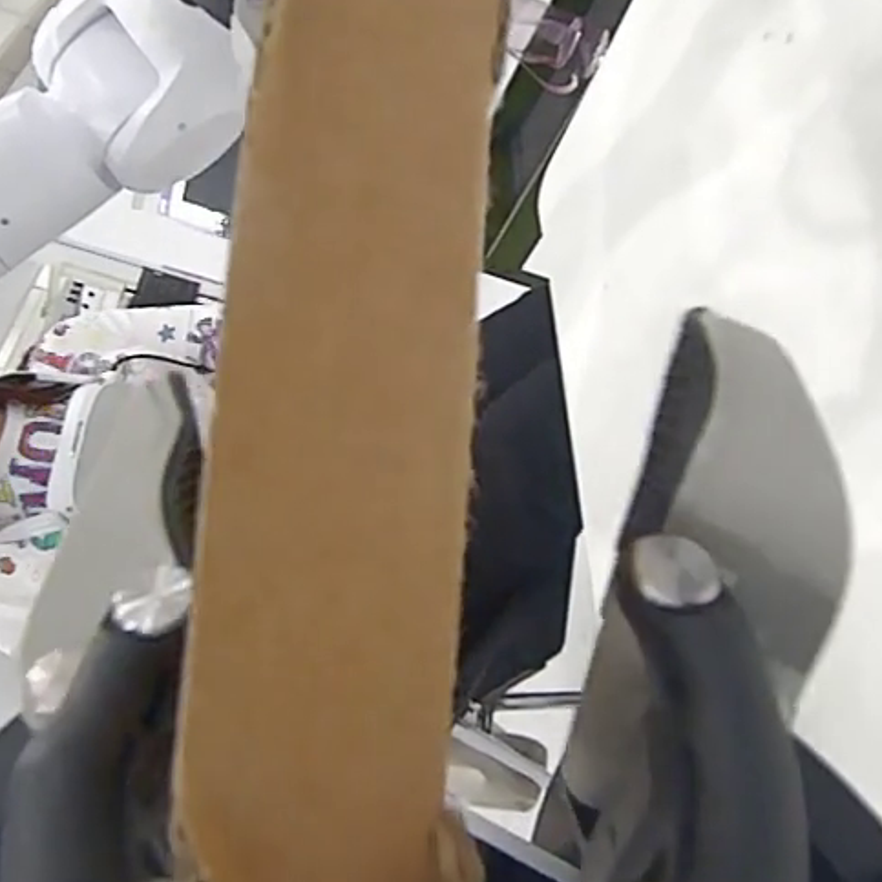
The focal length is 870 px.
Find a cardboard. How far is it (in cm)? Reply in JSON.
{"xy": [313, 819], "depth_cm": 6.7}
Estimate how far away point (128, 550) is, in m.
0.09
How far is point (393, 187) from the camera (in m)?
0.08
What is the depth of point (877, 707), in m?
0.28
